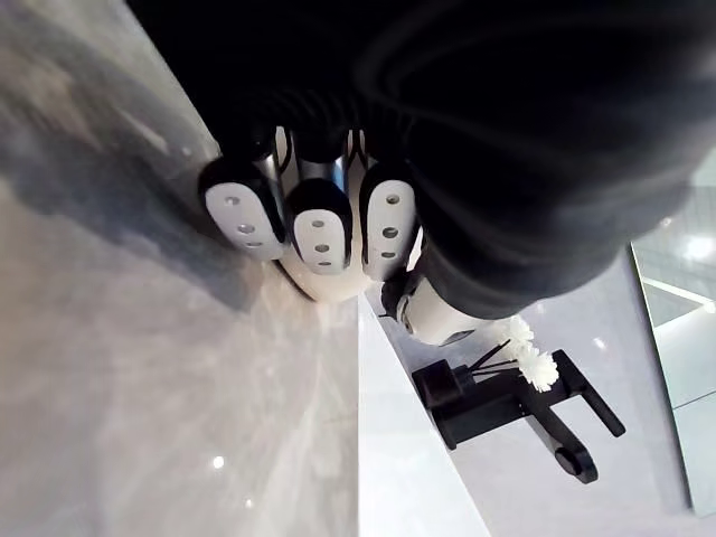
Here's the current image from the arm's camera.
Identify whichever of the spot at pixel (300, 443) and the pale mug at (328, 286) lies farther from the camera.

The pale mug at (328, 286).

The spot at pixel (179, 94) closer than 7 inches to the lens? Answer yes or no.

Yes.

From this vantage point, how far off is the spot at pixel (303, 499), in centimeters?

9.4 centimeters.

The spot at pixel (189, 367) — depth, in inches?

2.9 inches.

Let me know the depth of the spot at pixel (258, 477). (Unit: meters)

0.082 meters.

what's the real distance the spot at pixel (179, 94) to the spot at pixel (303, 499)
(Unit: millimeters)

143 millimeters.

